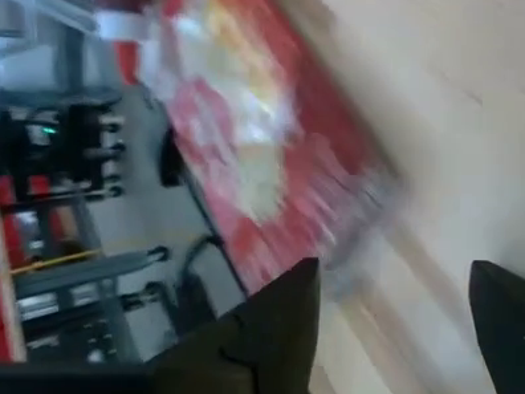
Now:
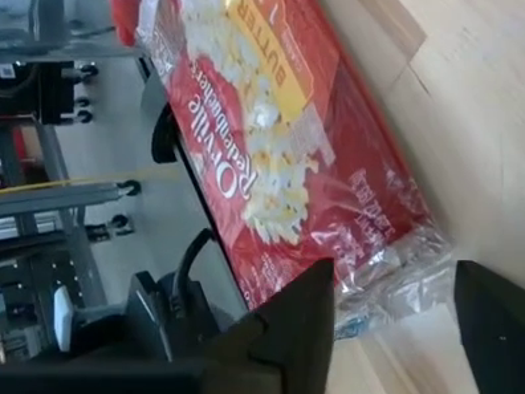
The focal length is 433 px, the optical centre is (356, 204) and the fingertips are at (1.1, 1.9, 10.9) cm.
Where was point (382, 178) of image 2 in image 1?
[341, 141]
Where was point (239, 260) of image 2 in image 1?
[237, 252]
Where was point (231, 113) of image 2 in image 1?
[223, 120]
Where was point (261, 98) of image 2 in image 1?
[245, 100]
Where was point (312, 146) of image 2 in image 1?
[286, 129]
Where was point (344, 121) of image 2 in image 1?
[305, 99]
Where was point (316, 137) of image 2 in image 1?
[288, 120]
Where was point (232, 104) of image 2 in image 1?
[223, 111]
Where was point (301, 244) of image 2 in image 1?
[286, 219]
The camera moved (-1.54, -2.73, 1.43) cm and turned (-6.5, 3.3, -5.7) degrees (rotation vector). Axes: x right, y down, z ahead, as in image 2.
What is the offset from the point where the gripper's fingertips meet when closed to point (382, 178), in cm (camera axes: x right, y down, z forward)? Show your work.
In image 1: (341, 141)
Lens distortion: small
Without the rotation = (341, 141) rotated by (6.5, -3.3, 5.7) degrees = (324, 87)
Parallax in y = 87 - 178 = -91 px
Pixels from centre = 87 - 204 = -117 px
Depth = (focal length · move down - pixels from centre · move ahead) / parallax = (433 · (-2.73) - (-117) · 1.43) / (-91) = (-1182.09 - (-167.31)) / (-91) = -1014.78 / (-91) = 11.2 cm
Right of the camera = (x - centre x) · depth / focal length = (382 - 356) · 11.2 / 433 = 0.7 cm
Down from the camera = (y - centre y) · depth / focal length = (178 - 204) · 11.2 / 433 = -0.7 cm
Offset = (right, down, depth) - fingertips = (0.7, -0.7, 11.2) - (1.1, 1.9, 10.9) = (-0.4, -2.6, 0.3) cm
Between the fingers? no
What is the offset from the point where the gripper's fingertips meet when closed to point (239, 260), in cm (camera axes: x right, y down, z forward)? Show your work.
In image 1: (237, 252)
Lens distortion: small
Without the rotation = (237, 252) rotated by (6.5, -3.3, 5.7) degrees = (209, 190)
Parallax in y = 190 - 260 = -70 px
Pixels from centre = 190 - 204 = -14 px
Depth = (focal length · move down - pixels from centre · move ahead) / parallax = (433 · (-2.73) - (-14) · 1.43) / (-70) = (-1182.09 - (-20.02)) / (-70) = -1162.07 / (-70) = 16.6 cm
Right of the camera = (x - centre x) · depth / focal length = (239 - 356) · 16.6 / 433 = -4.5 cm
Down from the camera = (y - centre y) · depth / focal length = (260 - 204) · 16.6 / 433 = 2.1 cm
Offset = (right, down, depth) - fingertips = (-4.5, 2.1, 16.6) - (1.1, 1.9, 10.9) = (-5.6, 0.2, 5.7) cm
Between the fingers? no
